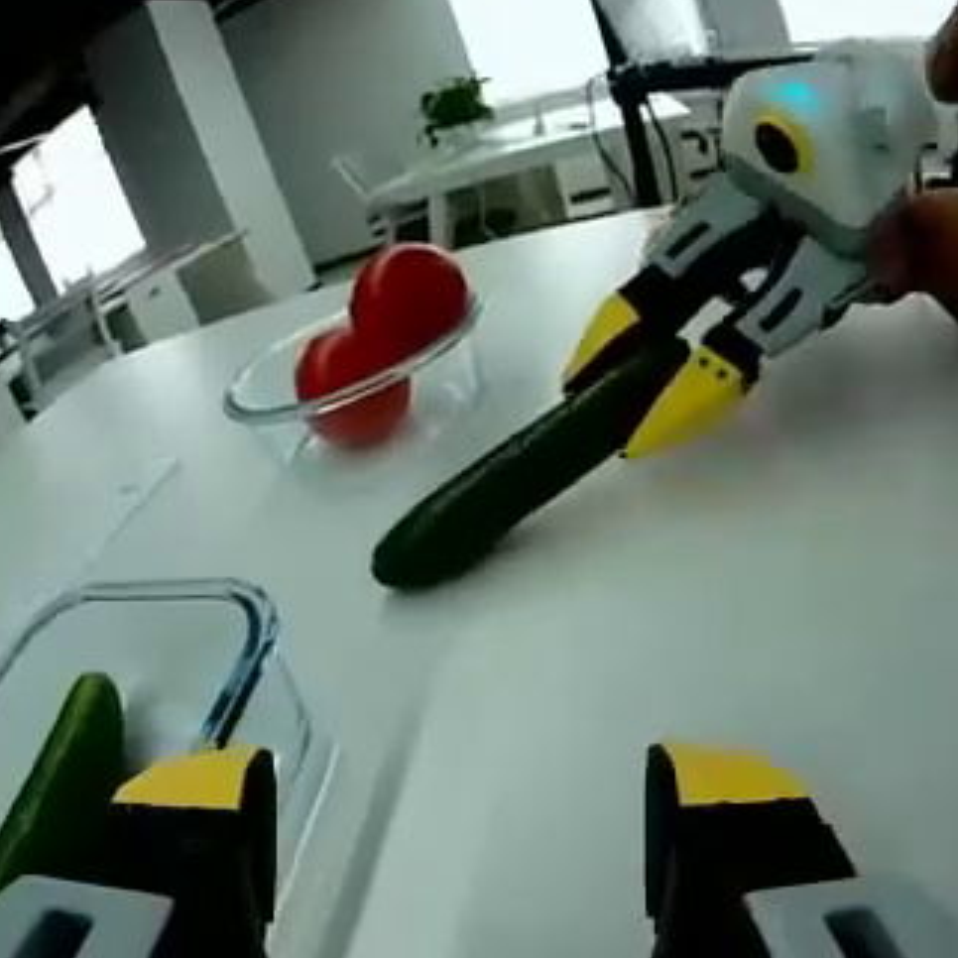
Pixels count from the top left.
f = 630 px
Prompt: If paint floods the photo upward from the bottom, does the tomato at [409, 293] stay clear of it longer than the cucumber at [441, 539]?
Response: yes

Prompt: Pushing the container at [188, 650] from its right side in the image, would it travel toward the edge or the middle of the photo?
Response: the edge

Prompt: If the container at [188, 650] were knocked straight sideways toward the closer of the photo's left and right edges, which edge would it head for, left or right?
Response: left

